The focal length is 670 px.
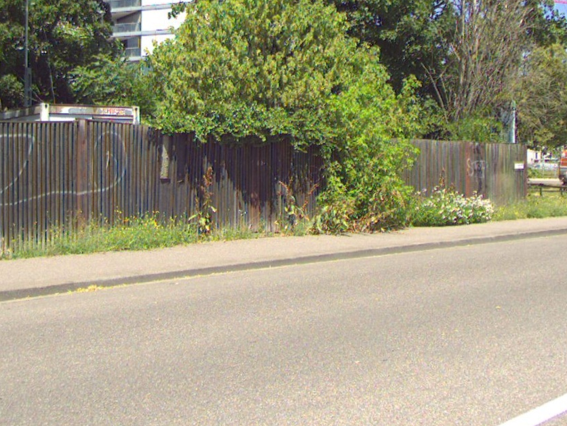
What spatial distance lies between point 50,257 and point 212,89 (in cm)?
893

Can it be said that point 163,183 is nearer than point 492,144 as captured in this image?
Yes

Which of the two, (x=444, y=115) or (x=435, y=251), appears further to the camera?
(x=444, y=115)

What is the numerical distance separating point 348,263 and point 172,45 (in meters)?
9.31

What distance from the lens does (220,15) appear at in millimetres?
16460

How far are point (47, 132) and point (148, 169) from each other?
6.81 feet

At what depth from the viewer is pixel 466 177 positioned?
771 inches

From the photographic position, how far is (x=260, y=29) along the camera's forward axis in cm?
1723

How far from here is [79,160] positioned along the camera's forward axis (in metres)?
10.6

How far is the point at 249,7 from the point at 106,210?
7.22 metres

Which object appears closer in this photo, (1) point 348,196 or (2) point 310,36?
(1) point 348,196

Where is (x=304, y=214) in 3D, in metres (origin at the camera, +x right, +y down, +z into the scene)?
(0.41, 0.02, 14.46)

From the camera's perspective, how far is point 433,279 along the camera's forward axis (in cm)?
912

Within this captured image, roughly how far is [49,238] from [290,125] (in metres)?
5.79

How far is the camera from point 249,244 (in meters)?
11.3

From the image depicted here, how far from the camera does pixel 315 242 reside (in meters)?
11.9

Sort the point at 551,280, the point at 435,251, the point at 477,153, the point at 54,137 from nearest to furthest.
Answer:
the point at 551,280
the point at 54,137
the point at 435,251
the point at 477,153

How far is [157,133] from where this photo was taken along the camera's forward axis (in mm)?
11701

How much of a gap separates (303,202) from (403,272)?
551cm

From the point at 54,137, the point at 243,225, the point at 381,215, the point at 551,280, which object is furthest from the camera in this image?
the point at 381,215

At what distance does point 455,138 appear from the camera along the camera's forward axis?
19078 mm

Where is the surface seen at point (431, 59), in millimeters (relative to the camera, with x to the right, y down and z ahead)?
(4613, -4714, 22083)

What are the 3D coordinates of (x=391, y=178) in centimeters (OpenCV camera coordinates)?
(234, -75, 1543)
